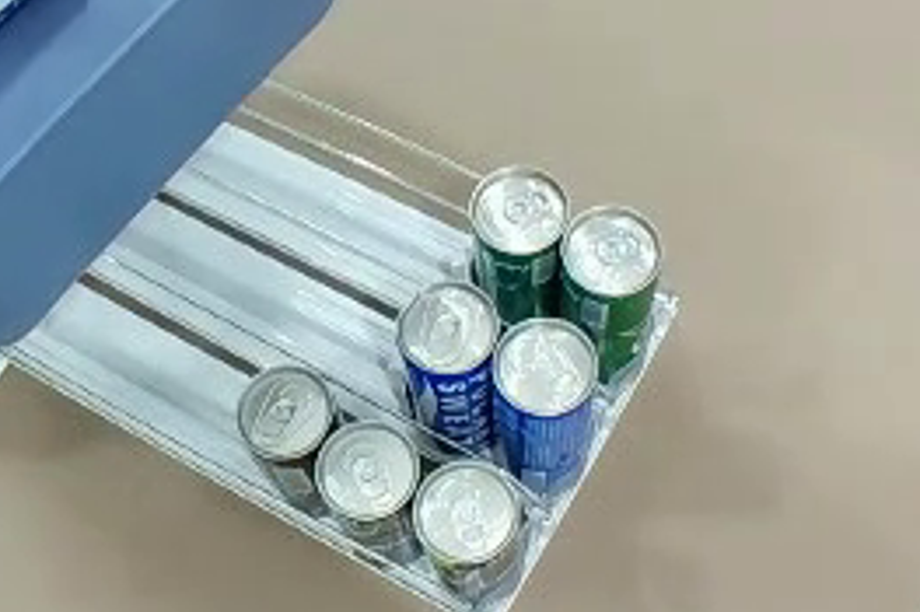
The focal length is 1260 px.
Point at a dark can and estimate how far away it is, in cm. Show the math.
Position in the image: (446, 337)
Edge pixels: (405, 365), (492, 370)
Apparent size = √((492 - 405)² + (370 - 365)²) = 87 px
Physical size ≈ 4.3 cm
Distance from the camera = focal length · physical size / apparent size = 1260 · 4.3 / 87 = 62.3 cm
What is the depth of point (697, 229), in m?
0.765
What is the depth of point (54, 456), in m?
0.789
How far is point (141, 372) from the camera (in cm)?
79.5
